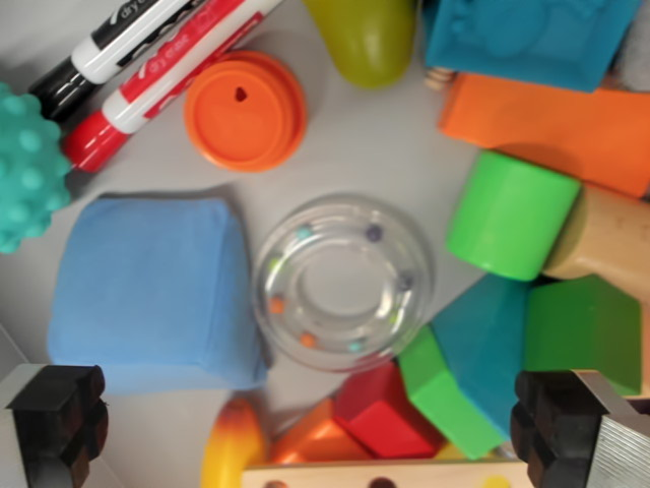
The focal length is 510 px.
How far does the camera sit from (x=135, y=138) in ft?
0.75

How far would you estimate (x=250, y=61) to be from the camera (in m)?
0.21

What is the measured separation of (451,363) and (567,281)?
6.1 cm

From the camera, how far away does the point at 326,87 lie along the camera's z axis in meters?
0.22

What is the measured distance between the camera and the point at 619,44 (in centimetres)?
15.9

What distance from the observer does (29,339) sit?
243 millimetres

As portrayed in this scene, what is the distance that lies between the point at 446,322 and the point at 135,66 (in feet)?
0.59

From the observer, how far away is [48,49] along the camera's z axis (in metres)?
0.22

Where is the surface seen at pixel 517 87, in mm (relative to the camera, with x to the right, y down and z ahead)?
(74, -63, 208)

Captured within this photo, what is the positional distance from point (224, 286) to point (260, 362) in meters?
0.06

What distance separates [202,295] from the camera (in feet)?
0.69

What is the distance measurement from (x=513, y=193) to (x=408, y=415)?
4.35 inches

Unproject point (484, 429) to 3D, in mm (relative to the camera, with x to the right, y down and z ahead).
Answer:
(65, 78, 220)

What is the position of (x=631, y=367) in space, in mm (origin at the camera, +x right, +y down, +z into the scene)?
(120, 49, 207)

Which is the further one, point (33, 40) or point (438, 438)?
point (438, 438)

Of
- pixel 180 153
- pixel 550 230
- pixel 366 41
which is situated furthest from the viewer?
pixel 180 153

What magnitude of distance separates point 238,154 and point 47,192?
0.242ft

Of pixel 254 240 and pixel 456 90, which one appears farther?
pixel 254 240

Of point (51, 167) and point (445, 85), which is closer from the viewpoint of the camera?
point (51, 167)

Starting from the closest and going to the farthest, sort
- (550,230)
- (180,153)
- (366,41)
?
(366,41) < (550,230) < (180,153)

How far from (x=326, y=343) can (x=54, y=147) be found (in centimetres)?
14.6

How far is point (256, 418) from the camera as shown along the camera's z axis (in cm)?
25.8

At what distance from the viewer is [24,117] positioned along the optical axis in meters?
0.19
